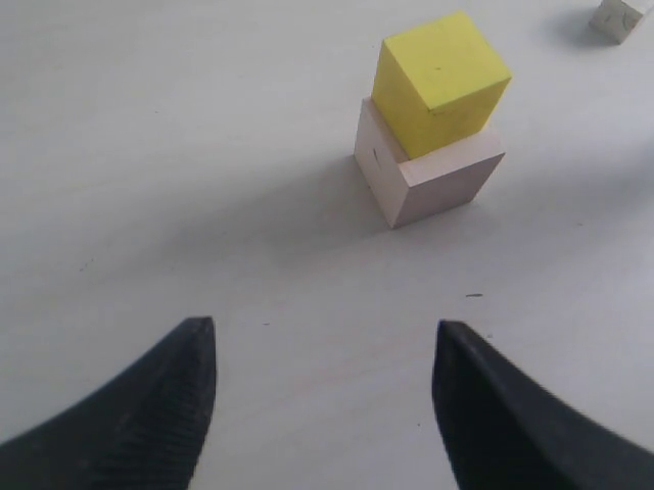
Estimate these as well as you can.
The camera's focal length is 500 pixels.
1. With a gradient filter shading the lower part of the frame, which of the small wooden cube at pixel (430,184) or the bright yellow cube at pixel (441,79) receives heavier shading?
The small wooden cube.
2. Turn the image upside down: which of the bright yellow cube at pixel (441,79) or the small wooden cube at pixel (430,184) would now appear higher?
The small wooden cube.
